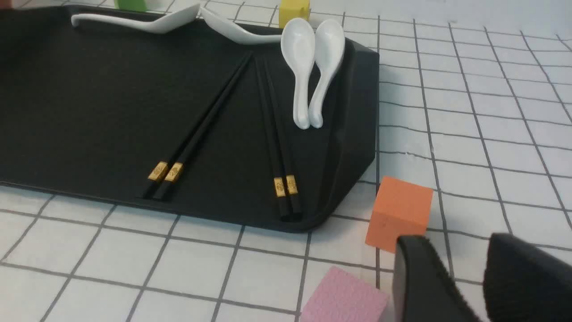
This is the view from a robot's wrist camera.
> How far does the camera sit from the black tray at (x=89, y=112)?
Roughly 14.6 inches
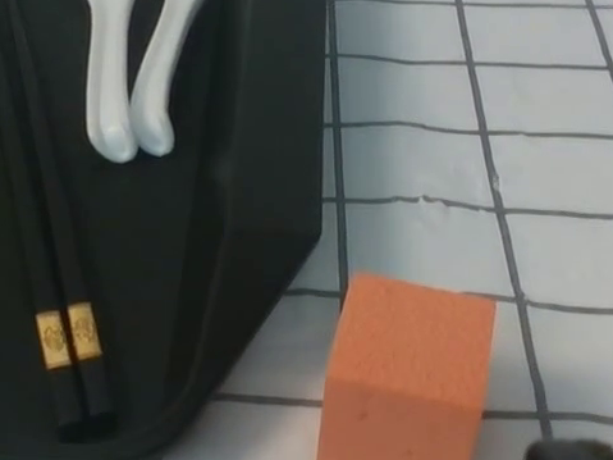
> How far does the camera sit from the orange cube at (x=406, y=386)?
Roughly 10.6 inches
